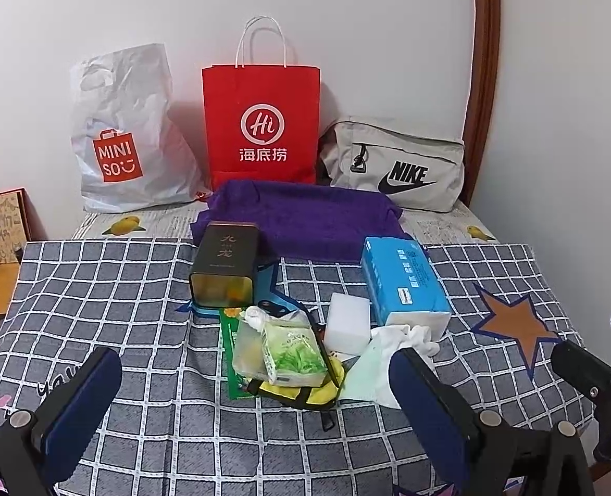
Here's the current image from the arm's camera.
> How long would a straight line from the folded purple towel near [308, 217] to the grey Nike pouch near [396, 168] be (meters)?
0.23
> Say the depth of the dark tin near [225, 268]. Measure in meters.
0.38
> How far off is the red paper bag near [261, 120] from the blue tissue pack near [404, 279] (meters)?
0.41
> From the white sponge near [348, 325], how far is the green wipes packet near [287, 351] (meters)?
0.09
> How far off is the grey Nike pouch near [396, 168] from whoever took this picture (meters)?
0.66
> Order the white sponge near [348, 325] and the folded purple towel near [308, 217] by distance to the camera: which is closest?
white sponge
> Which is nearest the camera out of the red paper bag near [261, 120] and the green wipes packet near [287, 351]?
green wipes packet
> Give the depth of the blue tissue pack near [404, 279] relative to the camera. Measure in meters.
0.40
